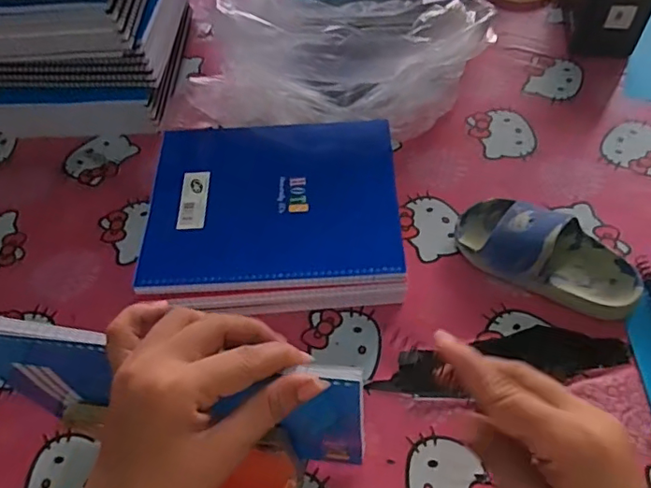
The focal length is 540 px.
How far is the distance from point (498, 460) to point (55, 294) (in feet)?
1.56

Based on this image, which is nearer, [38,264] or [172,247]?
[172,247]

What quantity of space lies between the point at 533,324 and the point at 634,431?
0.389ft

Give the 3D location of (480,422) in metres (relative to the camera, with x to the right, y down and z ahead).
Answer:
(0.077, 0.089, 0.268)

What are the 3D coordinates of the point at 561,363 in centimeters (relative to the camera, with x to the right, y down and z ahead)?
(21.5, 10.8, 48.8)

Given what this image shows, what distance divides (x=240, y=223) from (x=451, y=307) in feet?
0.73

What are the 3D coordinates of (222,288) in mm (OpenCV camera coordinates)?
(-95, 41, 499)

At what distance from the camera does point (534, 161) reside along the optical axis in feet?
2.05

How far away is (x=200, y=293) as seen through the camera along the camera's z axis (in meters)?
0.50

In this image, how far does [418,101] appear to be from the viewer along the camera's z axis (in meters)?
0.65

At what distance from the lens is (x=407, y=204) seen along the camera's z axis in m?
0.60

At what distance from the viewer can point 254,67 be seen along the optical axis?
2.042 ft

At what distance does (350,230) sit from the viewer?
0.52 metres

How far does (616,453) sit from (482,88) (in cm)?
55.8

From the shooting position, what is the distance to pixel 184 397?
0.805ft

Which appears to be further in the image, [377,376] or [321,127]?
[321,127]

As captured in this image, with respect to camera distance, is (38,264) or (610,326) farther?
(38,264)

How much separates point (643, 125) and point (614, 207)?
5.57 inches

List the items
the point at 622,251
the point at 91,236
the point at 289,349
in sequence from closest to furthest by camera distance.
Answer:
1. the point at 289,349
2. the point at 622,251
3. the point at 91,236

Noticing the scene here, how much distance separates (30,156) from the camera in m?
0.68

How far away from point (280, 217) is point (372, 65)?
0.637 ft

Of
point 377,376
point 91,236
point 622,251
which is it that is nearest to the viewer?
point 377,376

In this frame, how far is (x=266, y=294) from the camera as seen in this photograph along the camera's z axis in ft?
1.64
